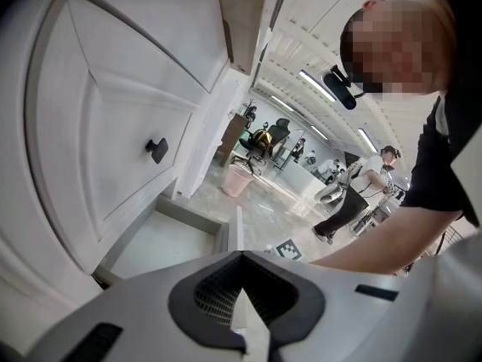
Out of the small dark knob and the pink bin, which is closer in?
The small dark knob
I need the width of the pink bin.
About 21.9 centimeters
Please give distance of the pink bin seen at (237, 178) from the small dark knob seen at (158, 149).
About 107.8 centimeters
